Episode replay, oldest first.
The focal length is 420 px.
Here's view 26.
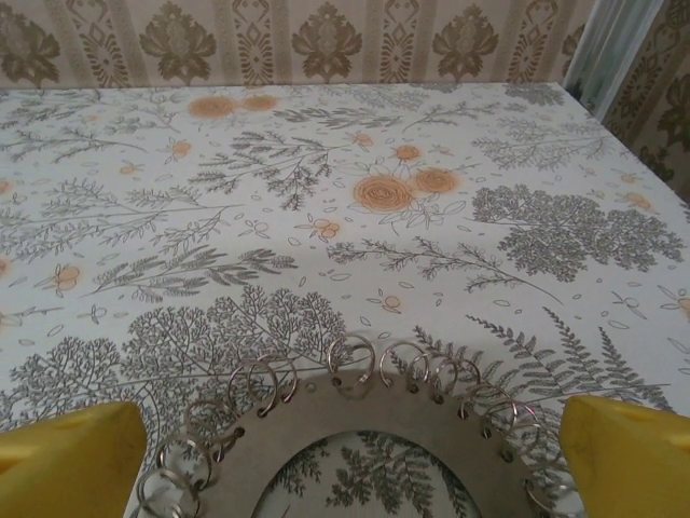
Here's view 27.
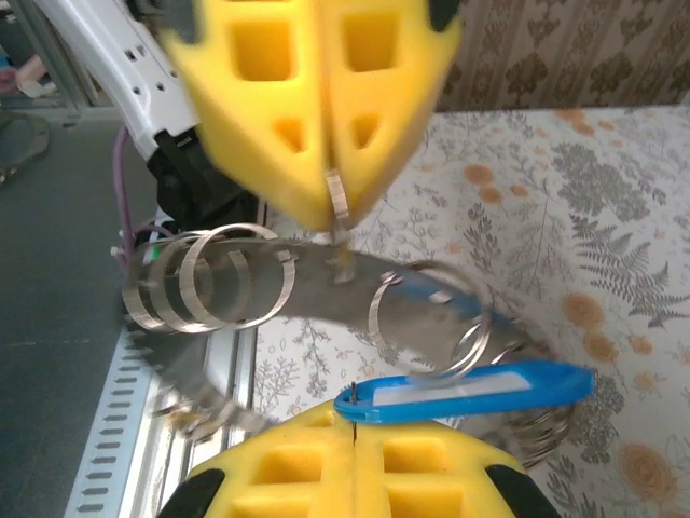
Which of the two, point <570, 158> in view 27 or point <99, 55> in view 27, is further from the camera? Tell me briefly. Point <570, 158> in view 27.
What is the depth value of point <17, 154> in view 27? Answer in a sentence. The depth is 56.1 cm.
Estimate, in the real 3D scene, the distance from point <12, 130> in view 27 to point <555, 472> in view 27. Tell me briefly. Approximately 78.1 cm.
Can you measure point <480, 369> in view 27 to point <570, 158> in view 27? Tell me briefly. About 58.6 cm apart.
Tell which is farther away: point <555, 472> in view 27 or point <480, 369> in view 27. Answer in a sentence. Point <555, 472> in view 27, it's more distant.
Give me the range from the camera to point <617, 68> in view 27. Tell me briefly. Close to 67.8 cm.
